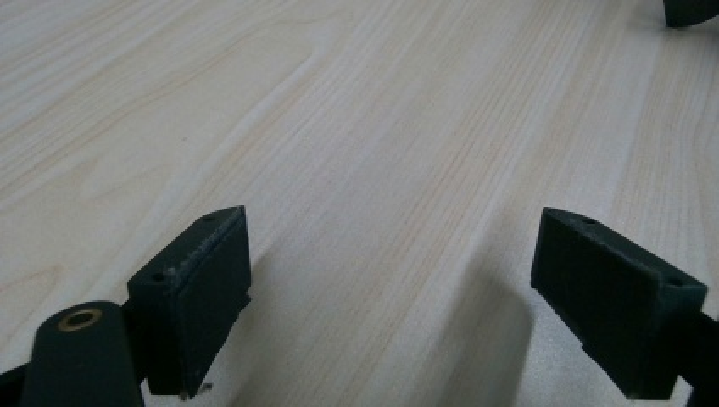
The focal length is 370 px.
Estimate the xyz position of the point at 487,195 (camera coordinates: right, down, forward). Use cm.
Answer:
(4.2, -0.3, 12.2)

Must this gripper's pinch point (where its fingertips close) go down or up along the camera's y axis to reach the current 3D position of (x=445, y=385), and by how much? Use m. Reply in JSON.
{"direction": "down", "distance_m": 0.040}

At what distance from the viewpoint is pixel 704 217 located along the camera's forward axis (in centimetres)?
12.2

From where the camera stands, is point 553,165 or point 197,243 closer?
point 197,243

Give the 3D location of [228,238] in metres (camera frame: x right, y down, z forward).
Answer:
(-0.028, 0.007, 0.079)

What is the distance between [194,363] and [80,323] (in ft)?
0.07

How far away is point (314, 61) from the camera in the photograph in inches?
5.84

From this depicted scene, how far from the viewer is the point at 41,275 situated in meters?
0.10

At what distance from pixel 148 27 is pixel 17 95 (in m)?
0.05

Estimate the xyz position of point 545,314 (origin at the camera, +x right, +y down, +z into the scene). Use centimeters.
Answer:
(5.3, 3.2, 10.4)

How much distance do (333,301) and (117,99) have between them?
109 mm

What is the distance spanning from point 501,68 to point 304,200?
10.0 centimetres

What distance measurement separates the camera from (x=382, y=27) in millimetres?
160

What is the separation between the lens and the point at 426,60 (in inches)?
5.99

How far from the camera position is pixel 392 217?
0.383 ft

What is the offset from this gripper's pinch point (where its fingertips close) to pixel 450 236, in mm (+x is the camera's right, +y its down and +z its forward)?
(19, 3, 1)

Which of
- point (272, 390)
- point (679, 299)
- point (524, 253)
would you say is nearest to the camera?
point (679, 299)

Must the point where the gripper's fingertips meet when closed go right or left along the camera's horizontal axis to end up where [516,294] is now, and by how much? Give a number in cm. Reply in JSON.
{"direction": "right", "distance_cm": 3.6}

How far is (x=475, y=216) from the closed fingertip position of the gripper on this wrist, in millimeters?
28

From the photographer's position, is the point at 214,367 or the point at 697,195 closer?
the point at 214,367

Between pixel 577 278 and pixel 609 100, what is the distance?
0.10 m

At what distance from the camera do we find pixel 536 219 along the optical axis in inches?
4.67

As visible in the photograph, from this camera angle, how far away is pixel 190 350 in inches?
2.57

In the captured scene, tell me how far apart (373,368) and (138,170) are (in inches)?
3.82

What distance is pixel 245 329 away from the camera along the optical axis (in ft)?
0.32

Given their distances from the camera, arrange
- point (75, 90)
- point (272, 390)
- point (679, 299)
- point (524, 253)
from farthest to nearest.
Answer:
point (75, 90)
point (524, 253)
point (272, 390)
point (679, 299)

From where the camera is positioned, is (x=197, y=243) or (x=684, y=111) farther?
(x=684, y=111)
